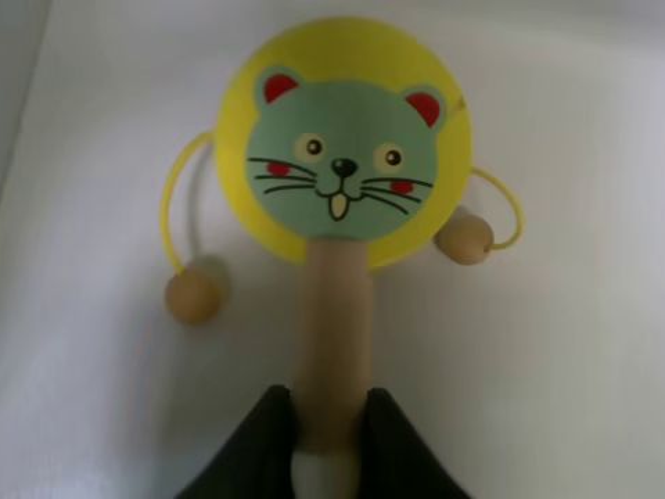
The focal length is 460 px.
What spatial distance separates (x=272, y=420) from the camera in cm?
8.2

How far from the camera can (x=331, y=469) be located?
83 mm

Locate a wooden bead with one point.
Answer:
(196, 294)

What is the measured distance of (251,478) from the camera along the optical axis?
0.221 feet

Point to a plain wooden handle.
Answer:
[335,319]

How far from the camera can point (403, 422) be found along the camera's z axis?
8.3 centimetres

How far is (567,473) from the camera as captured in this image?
12.0 cm

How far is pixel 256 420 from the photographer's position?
0.264ft

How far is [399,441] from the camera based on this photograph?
77mm

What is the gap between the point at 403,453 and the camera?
0.073 metres
